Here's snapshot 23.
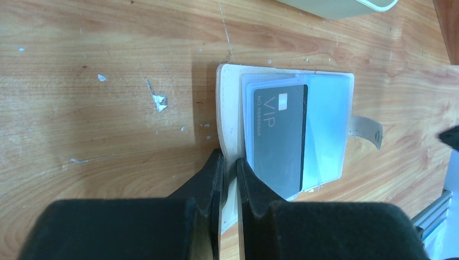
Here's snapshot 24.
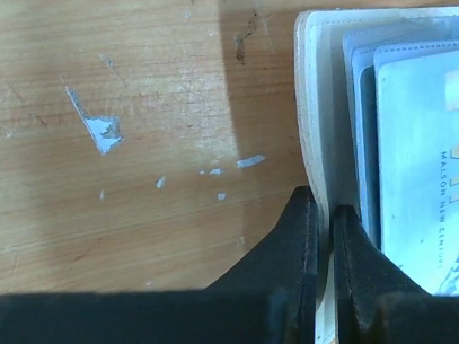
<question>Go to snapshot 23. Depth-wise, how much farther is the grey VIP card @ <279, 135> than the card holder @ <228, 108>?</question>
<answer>28 millimetres.</answer>
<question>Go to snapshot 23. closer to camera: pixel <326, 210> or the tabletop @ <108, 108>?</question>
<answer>Pixel <326, 210> sits closer.</answer>
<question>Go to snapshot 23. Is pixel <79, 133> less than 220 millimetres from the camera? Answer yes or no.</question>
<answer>yes</answer>
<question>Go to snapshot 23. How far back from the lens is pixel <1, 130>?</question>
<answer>It's roughly 91 millimetres from the lens.</answer>
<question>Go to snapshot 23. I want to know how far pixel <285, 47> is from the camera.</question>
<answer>Its depth is about 167 millimetres.</answer>
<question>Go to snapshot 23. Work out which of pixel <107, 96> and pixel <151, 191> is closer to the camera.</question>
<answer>Pixel <107, 96> is closer to the camera.</answer>
